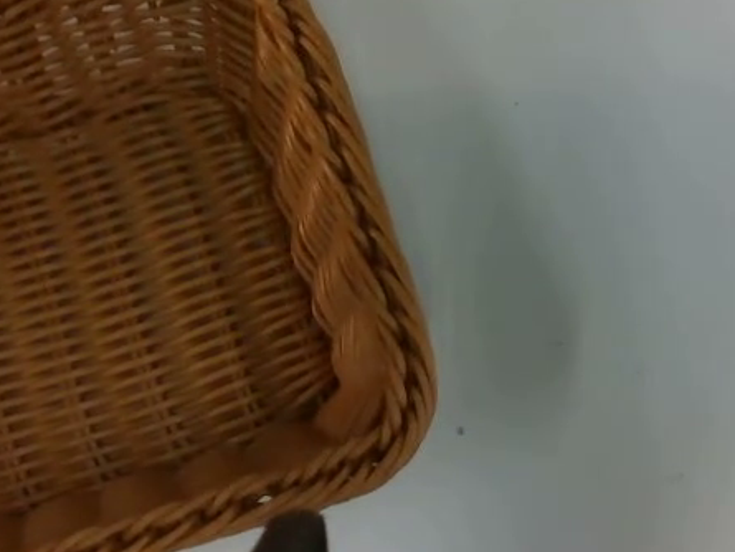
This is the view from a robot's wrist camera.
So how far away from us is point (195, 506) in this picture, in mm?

280

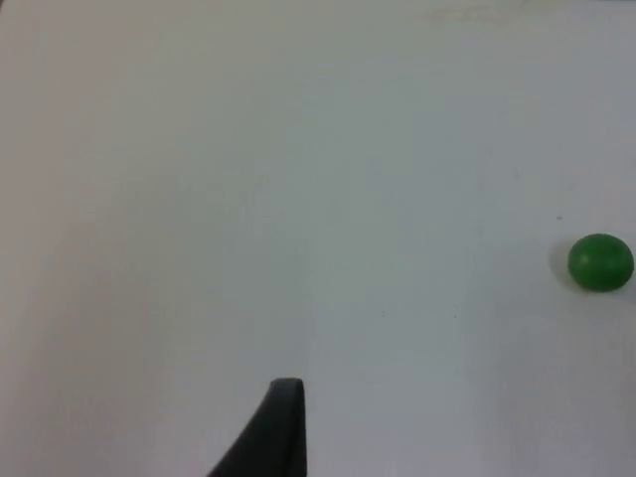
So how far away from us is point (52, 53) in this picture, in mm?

586

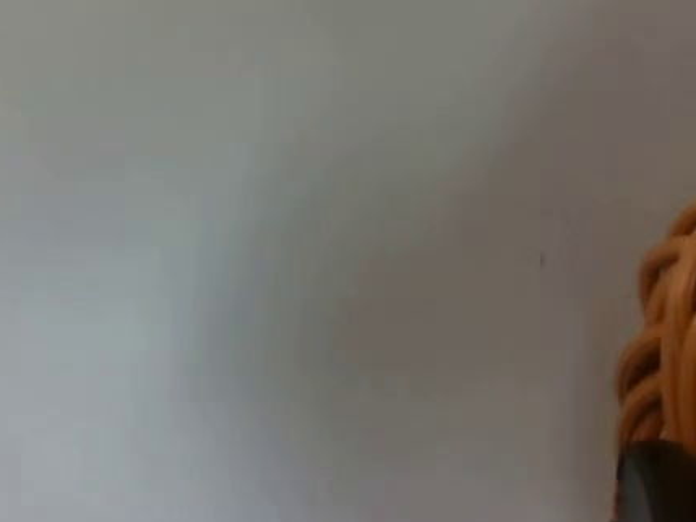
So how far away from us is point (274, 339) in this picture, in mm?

190

